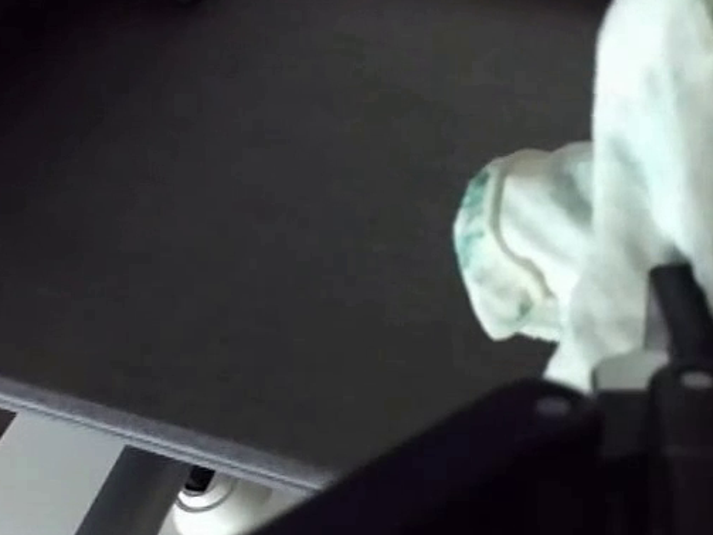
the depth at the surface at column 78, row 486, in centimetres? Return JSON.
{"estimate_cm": 95.2}

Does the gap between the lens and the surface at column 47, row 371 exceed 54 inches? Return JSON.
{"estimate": false}

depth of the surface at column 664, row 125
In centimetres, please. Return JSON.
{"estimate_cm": 15.6}

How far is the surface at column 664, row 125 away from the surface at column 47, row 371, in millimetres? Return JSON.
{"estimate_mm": 518}

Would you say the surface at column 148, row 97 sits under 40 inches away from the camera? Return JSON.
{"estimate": true}

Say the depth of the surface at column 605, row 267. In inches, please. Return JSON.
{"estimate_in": 6.8}

